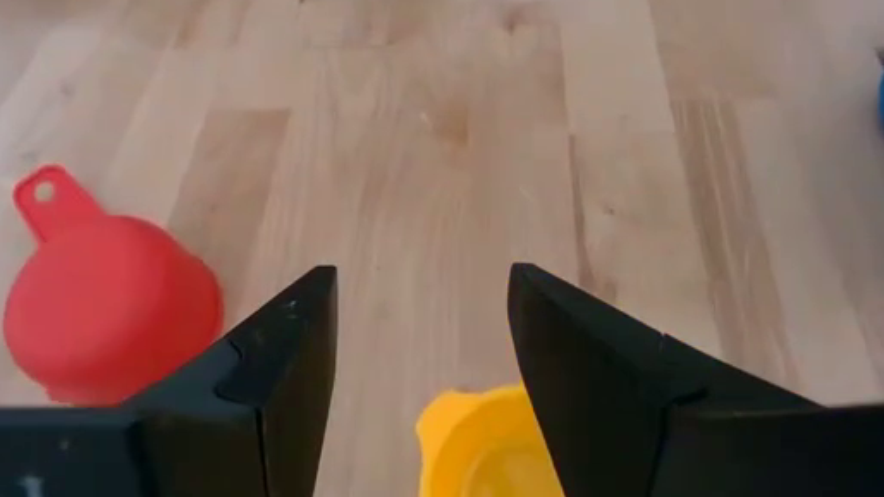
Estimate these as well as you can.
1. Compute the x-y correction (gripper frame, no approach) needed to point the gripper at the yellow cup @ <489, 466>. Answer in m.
right: 0.027, then down: 0.085
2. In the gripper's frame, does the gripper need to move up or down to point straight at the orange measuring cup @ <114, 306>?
down
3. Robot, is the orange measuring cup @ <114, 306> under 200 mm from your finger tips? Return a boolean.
True
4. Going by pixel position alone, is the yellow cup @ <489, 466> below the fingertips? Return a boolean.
True
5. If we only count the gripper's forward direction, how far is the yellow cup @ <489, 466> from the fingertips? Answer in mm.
41
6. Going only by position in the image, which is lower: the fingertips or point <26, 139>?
The fingertips
